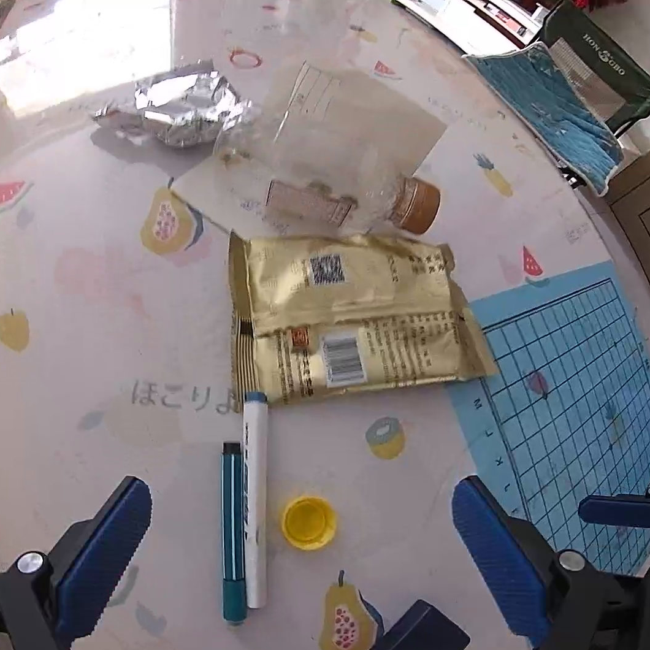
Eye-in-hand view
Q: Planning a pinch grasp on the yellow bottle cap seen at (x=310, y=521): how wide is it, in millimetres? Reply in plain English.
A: The physical width of the yellow bottle cap seen at (x=310, y=521) comes out to 32 millimetres.
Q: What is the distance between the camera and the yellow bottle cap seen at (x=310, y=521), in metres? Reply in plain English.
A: The depth of the yellow bottle cap seen at (x=310, y=521) is 0.203 metres.
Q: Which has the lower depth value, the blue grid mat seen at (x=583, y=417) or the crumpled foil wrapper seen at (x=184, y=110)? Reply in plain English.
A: Checking the blue grid mat seen at (x=583, y=417) against the crumpled foil wrapper seen at (x=184, y=110), the one with less depth is the crumpled foil wrapper.
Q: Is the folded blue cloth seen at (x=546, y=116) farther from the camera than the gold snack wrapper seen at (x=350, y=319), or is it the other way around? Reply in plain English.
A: Of the folded blue cloth seen at (x=546, y=116) and the gold snack wrapper seen at (x=350, y=319), the more distant from the viewpoint is the folded blue cloth.
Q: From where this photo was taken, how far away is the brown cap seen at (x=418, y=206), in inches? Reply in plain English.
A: The distance from the camera to the brown cap seen at (x=418, y=206) is 8.5 inches.
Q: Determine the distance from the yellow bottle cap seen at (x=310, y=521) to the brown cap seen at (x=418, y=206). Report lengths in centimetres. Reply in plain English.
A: The distance from the yellow bottle cap seen at (x=310, y=521) to the brown cap seen at (x=418, y=206) is 20.5 centimetres.
